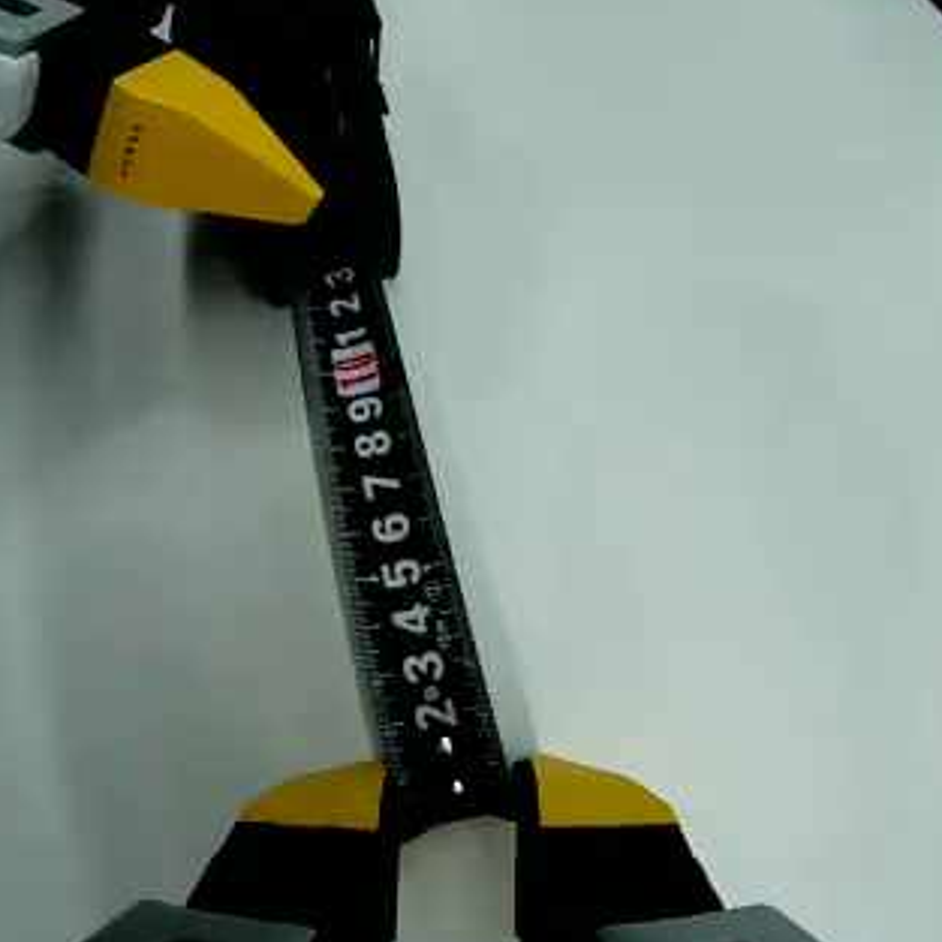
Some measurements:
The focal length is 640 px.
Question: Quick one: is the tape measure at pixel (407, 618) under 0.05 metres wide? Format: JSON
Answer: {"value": true}

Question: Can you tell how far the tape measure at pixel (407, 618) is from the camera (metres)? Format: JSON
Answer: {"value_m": 0.116}

